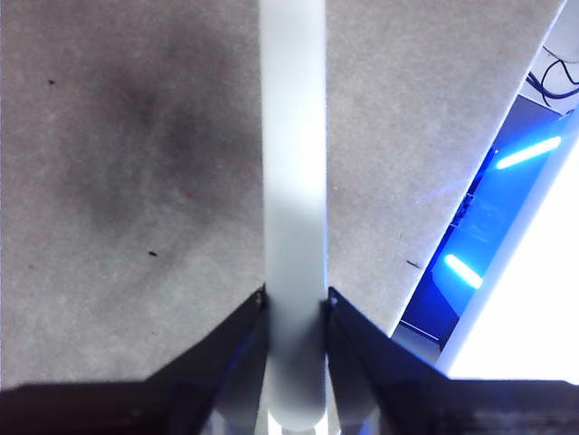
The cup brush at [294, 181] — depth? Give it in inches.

4.3 in

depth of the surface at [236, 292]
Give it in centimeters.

24.8 cm

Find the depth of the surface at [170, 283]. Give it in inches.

9.8 in

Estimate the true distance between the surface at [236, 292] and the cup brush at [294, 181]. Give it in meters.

0.154 m

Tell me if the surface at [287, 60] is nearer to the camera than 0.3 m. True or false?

true

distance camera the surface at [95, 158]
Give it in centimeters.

25.0 cm

